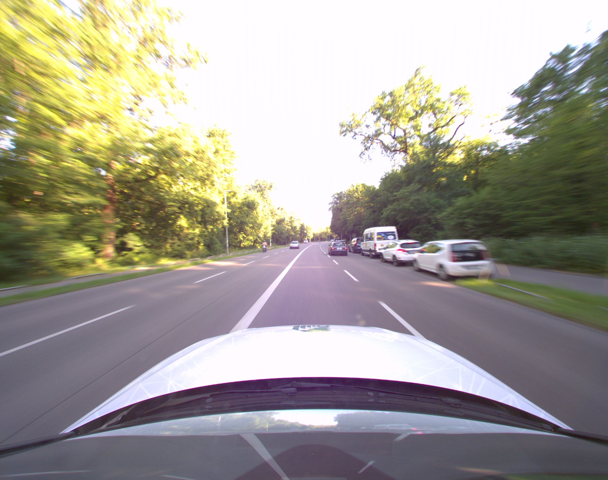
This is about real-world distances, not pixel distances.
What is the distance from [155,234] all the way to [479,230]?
2593cm

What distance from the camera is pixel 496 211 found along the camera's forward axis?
509 inches

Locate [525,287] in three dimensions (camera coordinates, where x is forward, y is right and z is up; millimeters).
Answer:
(6377, 6099, -1352)

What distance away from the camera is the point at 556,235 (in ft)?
31.9

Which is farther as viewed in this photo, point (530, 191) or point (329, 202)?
point (329, 202)

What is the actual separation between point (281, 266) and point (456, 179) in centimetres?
2017

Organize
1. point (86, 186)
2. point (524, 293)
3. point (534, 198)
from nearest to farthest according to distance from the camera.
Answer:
point (524, 293), point (534, 198), point (86, 186)

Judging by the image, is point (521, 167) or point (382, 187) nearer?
point (521, 167)

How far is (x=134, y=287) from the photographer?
7469 millimetres

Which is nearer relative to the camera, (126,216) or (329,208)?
(126,216)

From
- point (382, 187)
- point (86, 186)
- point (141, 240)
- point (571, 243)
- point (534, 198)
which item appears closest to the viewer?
point (571, 243)

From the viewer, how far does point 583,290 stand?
18.1 ft

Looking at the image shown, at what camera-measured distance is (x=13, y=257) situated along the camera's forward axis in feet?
31.2

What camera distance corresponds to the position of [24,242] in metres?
9.06

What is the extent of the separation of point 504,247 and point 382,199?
42.4ft

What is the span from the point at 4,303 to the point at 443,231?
70.6 feet

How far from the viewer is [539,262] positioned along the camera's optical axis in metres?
9.82

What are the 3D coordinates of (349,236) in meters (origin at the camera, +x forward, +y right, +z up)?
(66.04, 12.00, 0.66)

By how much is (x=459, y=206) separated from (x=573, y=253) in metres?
7.33

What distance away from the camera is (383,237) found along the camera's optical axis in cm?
1787

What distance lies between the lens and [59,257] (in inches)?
470

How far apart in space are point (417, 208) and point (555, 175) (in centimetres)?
1101

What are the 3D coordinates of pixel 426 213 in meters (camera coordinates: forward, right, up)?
(19.14, 9.98, 2.11)
